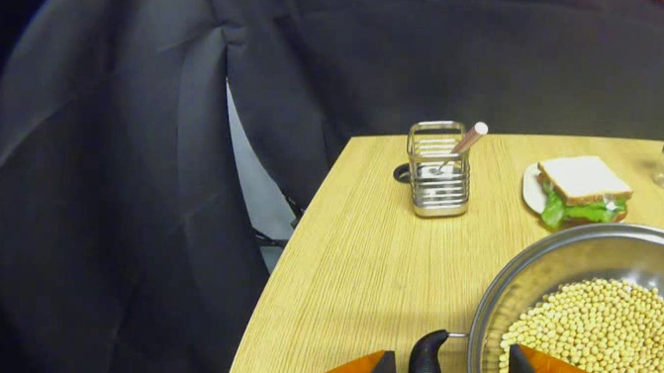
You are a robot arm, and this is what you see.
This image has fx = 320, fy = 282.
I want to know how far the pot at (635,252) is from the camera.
17.8 centimetres
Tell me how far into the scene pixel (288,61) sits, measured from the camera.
65.4 centimetres
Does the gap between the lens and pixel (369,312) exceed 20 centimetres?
yes
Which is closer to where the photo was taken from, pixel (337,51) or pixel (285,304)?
pixel (285,304)
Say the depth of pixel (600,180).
29.2 centimetres
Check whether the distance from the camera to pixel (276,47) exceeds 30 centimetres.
yes
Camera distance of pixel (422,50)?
56.2 centimetres
